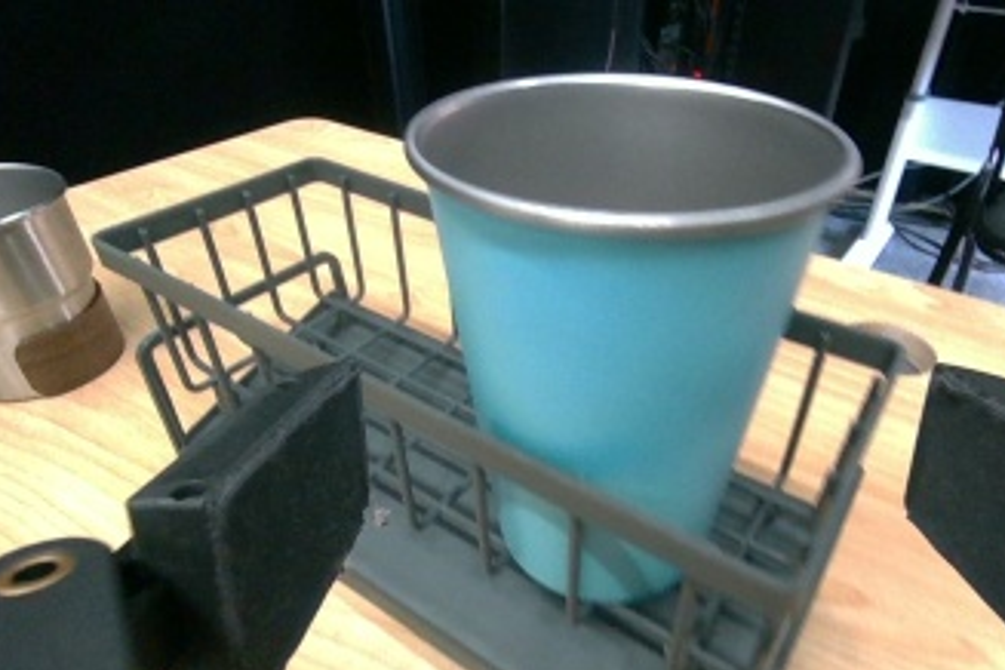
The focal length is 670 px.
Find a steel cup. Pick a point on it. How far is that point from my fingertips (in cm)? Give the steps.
Where the fingertips would meet: pixel (623, 407), depth ≈ 11.2 cm
Steel cup: pixel (4, 278), depth ≈ 26.7 cm
Ahead = object depth − fingertip depth = 26.7 − 11.2 = 15.5 cm
Right of the fingertips ≈ -23.7 cm
Down from the fingertips ≈ -4.3 cm
Straight-line distance = √(ahead² + right² + down²) = √(15.5² + (-23.7)² + (-4.3)²) = 28.6 cm
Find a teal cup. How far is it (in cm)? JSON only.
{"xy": [628, 324], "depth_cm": 11.2}
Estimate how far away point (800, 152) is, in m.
0.143
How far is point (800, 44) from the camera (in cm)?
154.0
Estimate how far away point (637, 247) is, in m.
0.102
